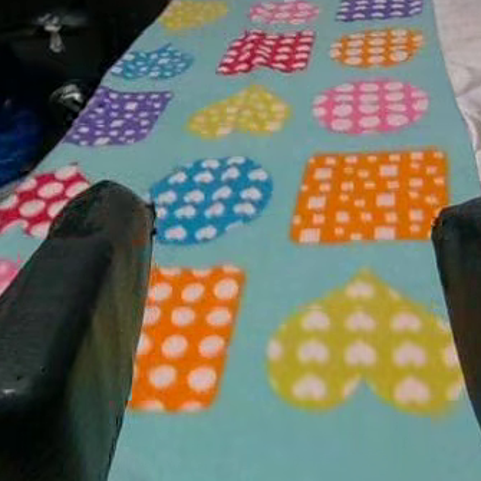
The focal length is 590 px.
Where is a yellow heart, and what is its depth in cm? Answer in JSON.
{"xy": [254, 111], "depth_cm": 70.7}
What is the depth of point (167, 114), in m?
0.744
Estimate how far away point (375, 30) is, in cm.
85.1
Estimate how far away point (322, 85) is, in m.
0.736
